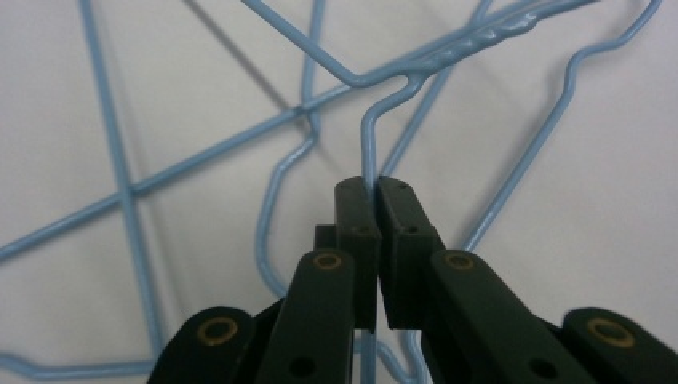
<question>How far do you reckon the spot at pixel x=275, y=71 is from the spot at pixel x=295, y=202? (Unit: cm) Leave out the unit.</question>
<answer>6.3</answer>
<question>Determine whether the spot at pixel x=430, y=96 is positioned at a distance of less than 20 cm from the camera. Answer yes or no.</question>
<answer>yes</answer>
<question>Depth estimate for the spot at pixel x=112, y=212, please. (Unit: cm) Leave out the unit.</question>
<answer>14.4</answer>
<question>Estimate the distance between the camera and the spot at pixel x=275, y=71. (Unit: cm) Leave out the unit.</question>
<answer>16.1</answer>
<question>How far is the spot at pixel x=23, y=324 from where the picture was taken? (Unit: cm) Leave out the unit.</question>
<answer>13.3</answer>
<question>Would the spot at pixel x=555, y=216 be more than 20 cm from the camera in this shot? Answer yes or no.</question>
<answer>no</answer>
